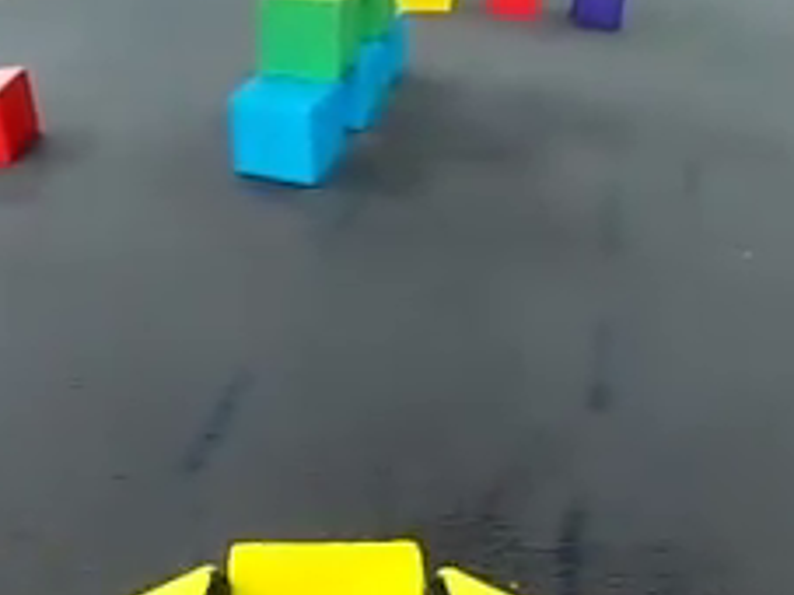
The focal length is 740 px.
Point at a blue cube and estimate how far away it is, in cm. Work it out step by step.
Pixel: (288, 124)
Edges: (290, 78), (290, 183)
Span in the image = 183 − 78 = 105 px
Real span ≈ 3.6 cm
Distance = focal length × real span / span in the image = 740 × 3.6 / 105 = 25.4 cm
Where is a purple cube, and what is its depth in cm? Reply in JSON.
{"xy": [599, 1], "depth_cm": 40.0}
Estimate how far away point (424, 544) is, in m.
0.140
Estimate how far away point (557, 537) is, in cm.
14.1
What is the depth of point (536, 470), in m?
0.155
